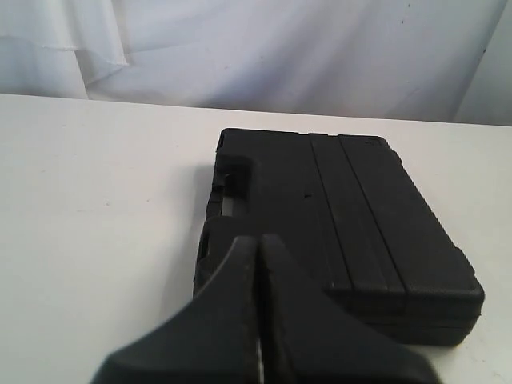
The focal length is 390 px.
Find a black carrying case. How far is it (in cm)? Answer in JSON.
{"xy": [338, 196], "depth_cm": 37.7}
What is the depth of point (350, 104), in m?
0.860
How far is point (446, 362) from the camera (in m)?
0.303
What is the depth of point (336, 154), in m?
0.454
